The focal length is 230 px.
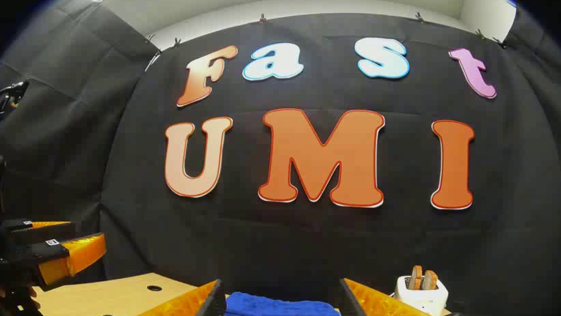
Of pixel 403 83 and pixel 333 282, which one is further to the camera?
pixel 403 83

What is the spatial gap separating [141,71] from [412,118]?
136.8cm

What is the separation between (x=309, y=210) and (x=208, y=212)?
1.046ft

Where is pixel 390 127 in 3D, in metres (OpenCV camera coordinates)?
(0.308, -0.106, 0.562)

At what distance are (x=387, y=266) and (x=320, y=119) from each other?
0.511 metres

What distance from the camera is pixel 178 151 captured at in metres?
0.752

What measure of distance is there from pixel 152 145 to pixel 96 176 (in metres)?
0.331

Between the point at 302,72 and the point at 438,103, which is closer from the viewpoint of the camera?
the point at 438,103

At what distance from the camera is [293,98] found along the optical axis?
2.248 ft

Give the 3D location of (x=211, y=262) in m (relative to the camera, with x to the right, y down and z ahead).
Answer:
(-0.227, 0.374, 0.607)

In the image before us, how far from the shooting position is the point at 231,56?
862mm

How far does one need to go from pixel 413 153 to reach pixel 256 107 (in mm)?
507

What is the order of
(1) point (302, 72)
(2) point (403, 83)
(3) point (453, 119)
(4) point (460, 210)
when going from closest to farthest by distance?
(4) point (460, 210)
(3) point (453, 119)
(2) point (403, 83)
(1) point (302, 72)

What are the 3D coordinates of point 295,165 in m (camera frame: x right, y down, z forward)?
(0.041, 0.023, 0.609)

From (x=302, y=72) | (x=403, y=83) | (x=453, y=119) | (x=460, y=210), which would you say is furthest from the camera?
(x=302, y=72)

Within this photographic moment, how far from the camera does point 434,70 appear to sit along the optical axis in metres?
0.587

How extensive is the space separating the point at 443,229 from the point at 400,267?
17.0 centimetres

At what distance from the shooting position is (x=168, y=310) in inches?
3.13

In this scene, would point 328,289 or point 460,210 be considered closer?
point 460,210

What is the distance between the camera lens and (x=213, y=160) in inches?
27.25

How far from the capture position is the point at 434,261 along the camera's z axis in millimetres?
427

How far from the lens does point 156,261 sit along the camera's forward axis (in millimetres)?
646

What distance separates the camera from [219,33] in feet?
3.201
